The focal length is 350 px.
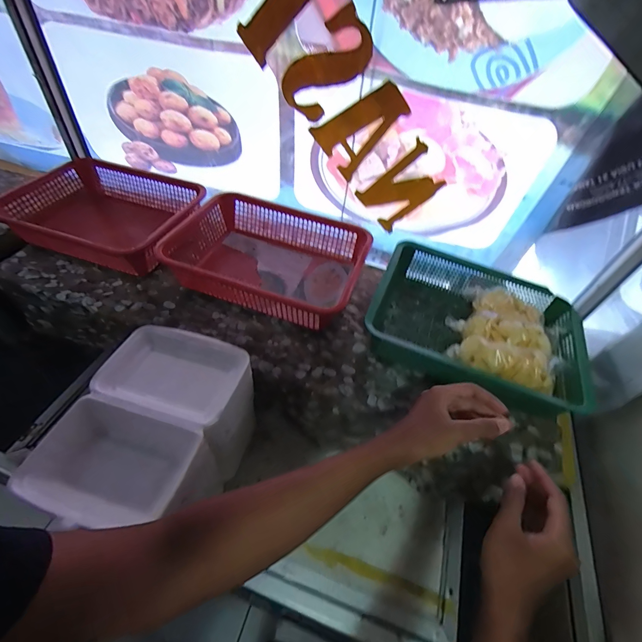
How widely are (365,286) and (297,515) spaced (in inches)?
18.55

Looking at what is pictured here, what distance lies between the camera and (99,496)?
402 mm

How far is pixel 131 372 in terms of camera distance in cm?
50.4

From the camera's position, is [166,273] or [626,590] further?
[166,273]

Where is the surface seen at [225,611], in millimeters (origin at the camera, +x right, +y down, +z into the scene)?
(-315, 959, 1139)

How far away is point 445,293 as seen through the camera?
0.712 meters

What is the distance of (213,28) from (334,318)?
60.4cm

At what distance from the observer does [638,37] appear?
0.394 meters

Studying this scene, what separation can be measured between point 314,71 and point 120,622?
689mm

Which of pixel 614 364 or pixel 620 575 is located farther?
pixel 614 364

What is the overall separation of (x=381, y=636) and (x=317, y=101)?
861 millimetres

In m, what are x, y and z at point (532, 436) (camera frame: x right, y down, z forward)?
(0.329, 0.180, 0.536)

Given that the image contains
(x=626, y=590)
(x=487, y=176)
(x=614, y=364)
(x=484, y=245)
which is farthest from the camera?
(x=484, y=245)

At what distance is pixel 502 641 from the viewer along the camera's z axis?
0.301m

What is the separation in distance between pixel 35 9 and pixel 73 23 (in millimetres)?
82

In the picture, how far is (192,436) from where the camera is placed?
436mm

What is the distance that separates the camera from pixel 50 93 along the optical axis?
0.986 m

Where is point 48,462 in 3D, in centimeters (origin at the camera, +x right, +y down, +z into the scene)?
(-32.3, 16.8, 40.9)

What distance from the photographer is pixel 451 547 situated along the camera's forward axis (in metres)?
0.616

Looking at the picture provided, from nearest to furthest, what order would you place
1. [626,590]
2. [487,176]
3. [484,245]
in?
[626,590] < [487,176] < [484,245]

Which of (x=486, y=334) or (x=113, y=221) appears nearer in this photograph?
(x=486, y=334)

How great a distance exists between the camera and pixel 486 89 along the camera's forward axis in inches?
24.96

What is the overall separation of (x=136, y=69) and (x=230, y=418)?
0.944 metres
